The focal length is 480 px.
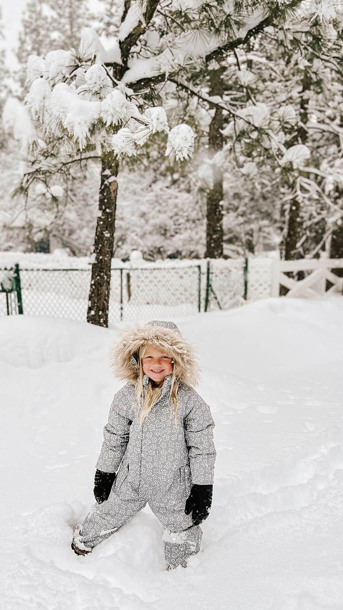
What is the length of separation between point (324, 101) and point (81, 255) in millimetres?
12203

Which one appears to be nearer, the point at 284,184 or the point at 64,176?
the point at 64,176

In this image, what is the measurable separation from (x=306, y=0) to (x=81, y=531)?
5.31 metres

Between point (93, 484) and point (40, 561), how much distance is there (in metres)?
0.94

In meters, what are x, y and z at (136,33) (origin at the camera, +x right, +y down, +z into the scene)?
(-0.40, -3.05, 5.67)

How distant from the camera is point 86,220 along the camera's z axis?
19581mm

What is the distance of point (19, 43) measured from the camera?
78.9ft

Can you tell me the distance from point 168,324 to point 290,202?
1138 cm

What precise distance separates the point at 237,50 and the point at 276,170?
2.98 meters

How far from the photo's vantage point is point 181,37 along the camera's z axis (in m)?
5.56

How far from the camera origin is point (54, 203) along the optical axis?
7.13 m

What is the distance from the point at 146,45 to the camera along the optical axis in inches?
234

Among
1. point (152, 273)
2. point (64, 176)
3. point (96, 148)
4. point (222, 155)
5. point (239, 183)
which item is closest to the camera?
point (96, 148)

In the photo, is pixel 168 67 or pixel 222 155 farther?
pixel 222 155

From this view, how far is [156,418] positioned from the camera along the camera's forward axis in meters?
2.43

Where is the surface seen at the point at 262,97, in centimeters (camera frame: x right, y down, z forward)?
(216, -494, 1202)

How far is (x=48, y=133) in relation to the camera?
4.80m

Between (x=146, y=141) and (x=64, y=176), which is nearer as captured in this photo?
(x=146, y=141)

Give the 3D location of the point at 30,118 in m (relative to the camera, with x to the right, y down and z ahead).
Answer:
(-1.45, -1.92, 5.09)

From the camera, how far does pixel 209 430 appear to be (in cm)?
242

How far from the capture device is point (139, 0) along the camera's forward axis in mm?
5081

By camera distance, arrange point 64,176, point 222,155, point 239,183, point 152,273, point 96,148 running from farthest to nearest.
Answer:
point 239,183, point 152,273, point 222,155, point 64,176, point 96,148

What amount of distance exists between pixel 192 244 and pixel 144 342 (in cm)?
1578
